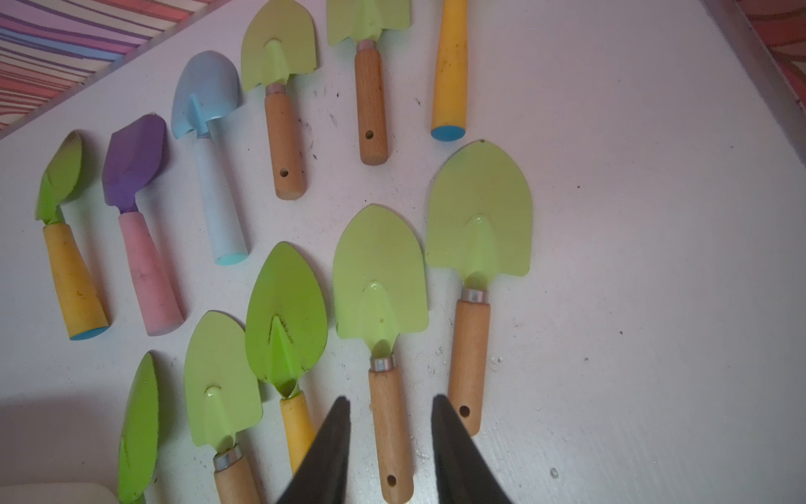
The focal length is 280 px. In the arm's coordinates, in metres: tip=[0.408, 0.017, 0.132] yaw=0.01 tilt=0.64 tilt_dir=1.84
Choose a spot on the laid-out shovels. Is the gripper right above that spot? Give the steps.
Laid-out shovels: at (379, 279)
Going straight down, the gripper lands at: (420, 350)
Gap right in the image ~ -0.031 m
Gap up in the image ~ 0.049 m
Image right, in the arm's axes = (cos(yaw), sin(yaw)) = (cos(0.01), sin(0.01)) = (1.000, 0.010)
Image up, in the arm's axes = (-sin(yaw), cos(yaw)) = (-0.010, 1.000)
Move = gap right * image right + gap up * image up = -0.031 * (1.000, 0.010) + 0.049 * (-0.010, 1.000) = (-0.031, 0.049) m
Goal = tip + move = (0.408, 0.017) + (-0.031, 0.049) = (0.377, 0.066) m
Length of the move = sqrt((-0.031)**2 + 0.049**2) = 0.058 m
Lined up (within 0.02 m)? 0.058 >= 0.02, so no
